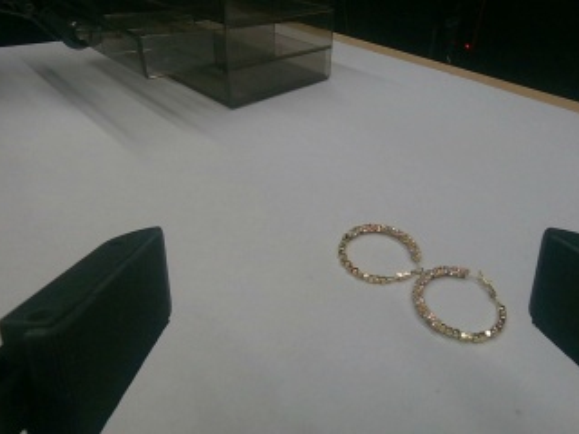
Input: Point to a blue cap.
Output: Not in view
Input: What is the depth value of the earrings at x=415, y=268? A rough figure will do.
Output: 20 centimeters
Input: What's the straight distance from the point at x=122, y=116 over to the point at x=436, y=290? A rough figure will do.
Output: 30 centimeters
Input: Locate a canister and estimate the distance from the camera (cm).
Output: Not in this picture
